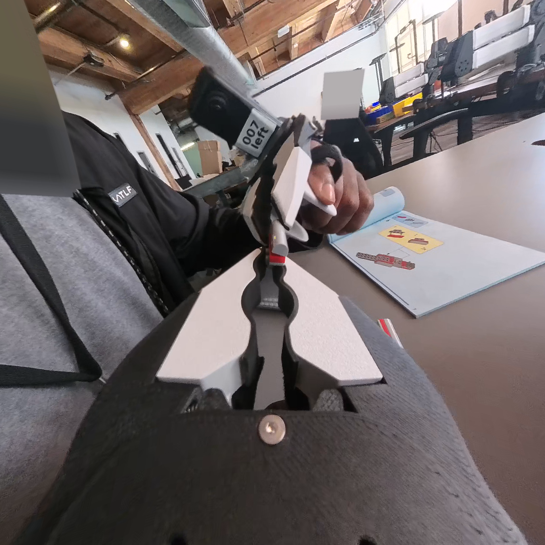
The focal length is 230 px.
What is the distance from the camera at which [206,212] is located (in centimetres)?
46.3

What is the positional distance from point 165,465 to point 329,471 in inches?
1.27

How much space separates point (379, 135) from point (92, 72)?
5.196 m

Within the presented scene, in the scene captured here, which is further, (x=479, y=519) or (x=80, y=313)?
(x=80, y=313)

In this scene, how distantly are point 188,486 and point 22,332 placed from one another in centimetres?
21.0

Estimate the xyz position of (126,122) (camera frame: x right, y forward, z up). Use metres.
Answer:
(-2.861, 4.480, 2.939)

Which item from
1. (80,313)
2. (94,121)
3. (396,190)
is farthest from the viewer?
(94,121)

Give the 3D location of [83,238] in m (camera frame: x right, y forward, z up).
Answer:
(-0.188, 0.228, 0.034)

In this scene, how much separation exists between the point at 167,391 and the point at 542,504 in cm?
16.5

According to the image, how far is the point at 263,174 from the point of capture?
21.5cm

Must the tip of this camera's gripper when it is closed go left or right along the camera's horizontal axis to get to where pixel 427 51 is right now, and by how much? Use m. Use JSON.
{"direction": "right", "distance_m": 3.016}

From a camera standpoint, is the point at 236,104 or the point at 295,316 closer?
the point at 295,316

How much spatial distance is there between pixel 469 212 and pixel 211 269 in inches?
17.06

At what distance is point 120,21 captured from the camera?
3285mm

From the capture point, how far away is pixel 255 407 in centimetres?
19.0

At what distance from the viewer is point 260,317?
28.9cm

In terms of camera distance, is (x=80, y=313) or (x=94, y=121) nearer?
(x=80, y=313)

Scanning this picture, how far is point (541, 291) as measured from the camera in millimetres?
175

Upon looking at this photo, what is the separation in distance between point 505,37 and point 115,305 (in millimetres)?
1436

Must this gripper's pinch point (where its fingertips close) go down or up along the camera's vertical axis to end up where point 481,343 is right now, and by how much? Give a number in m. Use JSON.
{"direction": "down", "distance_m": 0.065}

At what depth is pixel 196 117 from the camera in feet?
0.691

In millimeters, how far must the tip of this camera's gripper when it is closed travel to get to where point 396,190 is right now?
298

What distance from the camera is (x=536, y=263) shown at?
0.195 metres

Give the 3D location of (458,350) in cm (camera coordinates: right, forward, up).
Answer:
(13.3, 16.3, -5.6)

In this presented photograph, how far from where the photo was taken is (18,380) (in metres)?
0.157

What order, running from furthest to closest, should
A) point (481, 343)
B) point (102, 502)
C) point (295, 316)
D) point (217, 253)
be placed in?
point (217, 253), point (481, 343), point (295, 316), point (102, 502)

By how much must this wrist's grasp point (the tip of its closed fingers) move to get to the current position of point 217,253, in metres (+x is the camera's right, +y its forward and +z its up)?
(-0.106, 0.289, 0.022)
